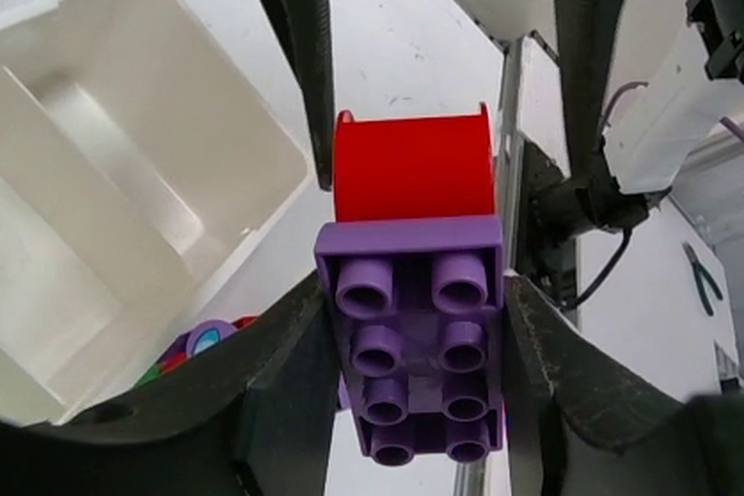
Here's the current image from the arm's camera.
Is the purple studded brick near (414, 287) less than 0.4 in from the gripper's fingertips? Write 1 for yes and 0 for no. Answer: 0
